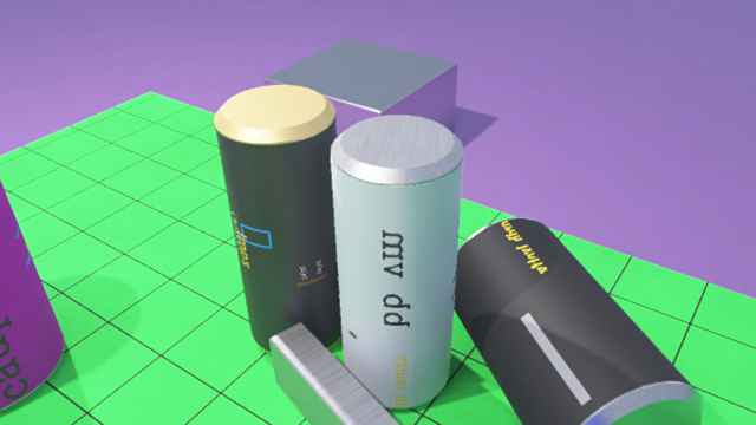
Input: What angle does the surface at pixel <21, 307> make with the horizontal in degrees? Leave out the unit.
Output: 90
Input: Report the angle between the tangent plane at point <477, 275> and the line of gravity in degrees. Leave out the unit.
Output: 38
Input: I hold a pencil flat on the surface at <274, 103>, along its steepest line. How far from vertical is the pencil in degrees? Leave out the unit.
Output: 90
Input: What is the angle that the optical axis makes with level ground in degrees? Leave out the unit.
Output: 34
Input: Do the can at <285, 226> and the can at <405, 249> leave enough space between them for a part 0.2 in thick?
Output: yes
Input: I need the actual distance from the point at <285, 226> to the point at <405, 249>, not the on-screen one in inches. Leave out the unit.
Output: 2.5
